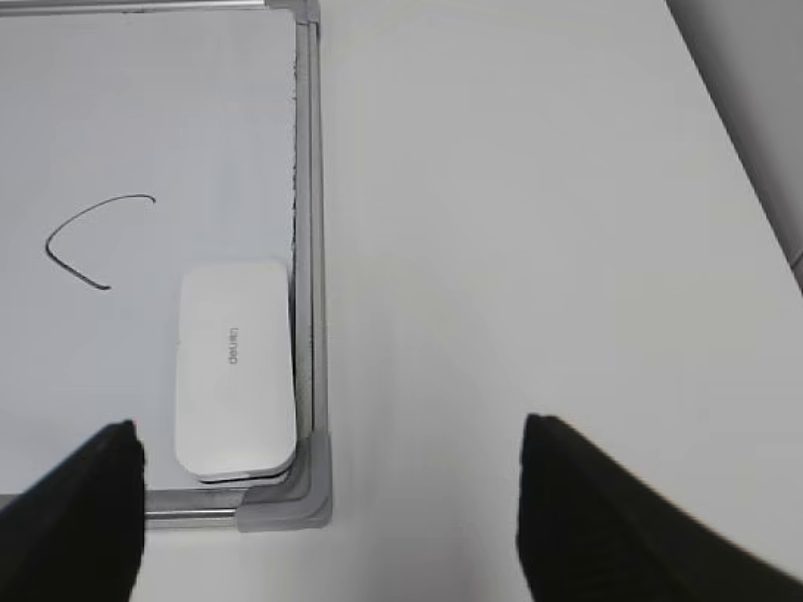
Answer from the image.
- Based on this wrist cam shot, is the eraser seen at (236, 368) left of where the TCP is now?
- Yes.
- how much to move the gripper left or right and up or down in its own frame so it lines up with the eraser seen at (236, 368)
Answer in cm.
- Left 4.5 centimeters, down 11.0 centimeters.
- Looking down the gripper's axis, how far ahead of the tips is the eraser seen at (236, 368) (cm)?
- ~23.8 centimeters.
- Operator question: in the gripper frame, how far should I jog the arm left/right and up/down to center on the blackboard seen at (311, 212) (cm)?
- Left 0.5 centimeters, down 5.5 centimeters.
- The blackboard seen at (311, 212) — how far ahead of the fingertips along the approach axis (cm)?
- ~34.0 centimeters.
